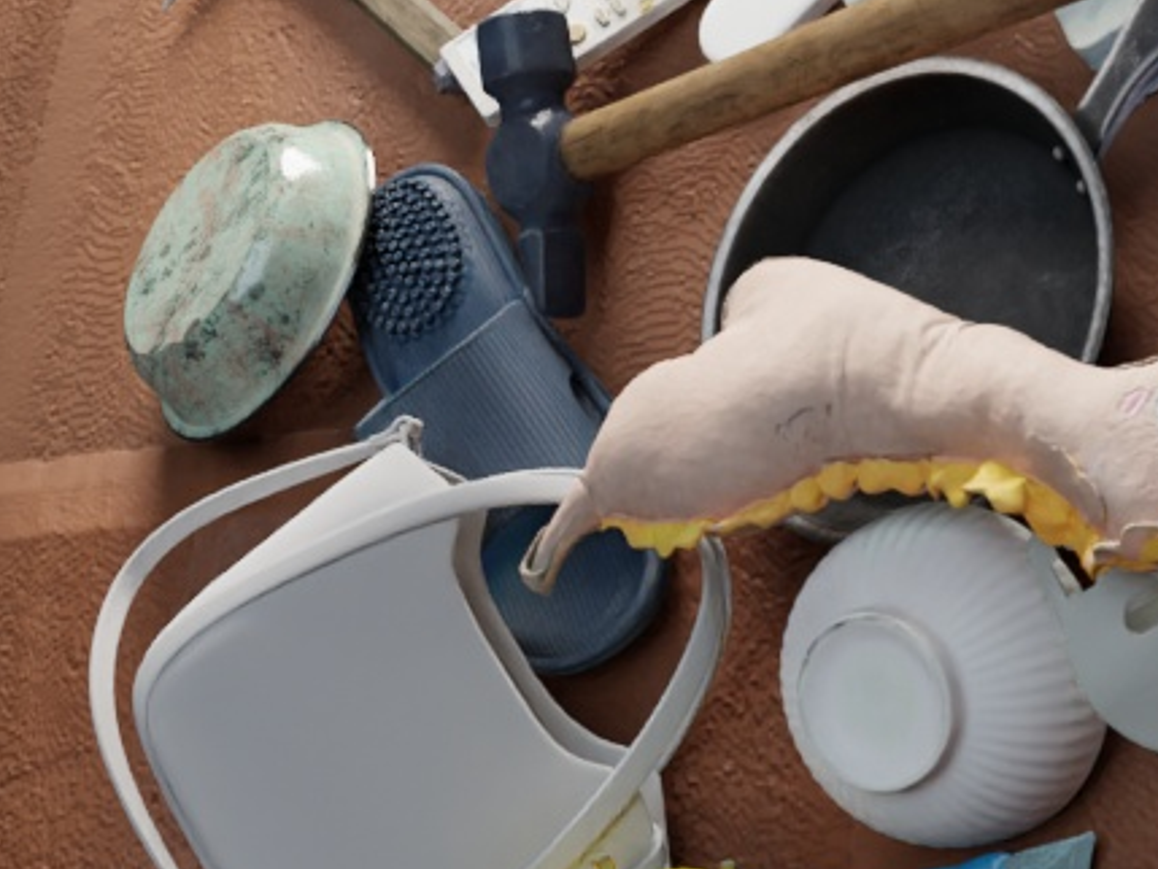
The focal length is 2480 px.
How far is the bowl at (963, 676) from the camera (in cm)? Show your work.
Opposite edges: (937, 503), (937, 849)
Real span: about 11.7 cm
Span in the image = 849 - 503 = 346 px
Depth = focal length * real span / span in the image = 2480 * 11.7 / 346 = 83.9 cm
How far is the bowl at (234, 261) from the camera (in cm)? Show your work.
Opposite edges: (333, 120), (175, 433)
Real span: about 15.6 cm
Span in the image = sqrt((333 - 175)^2 + (433 - 120)^2) = 351 px
Depth = focal length * real span / span in the image = 2480 * 15.6 / 351 = 110.2 cm
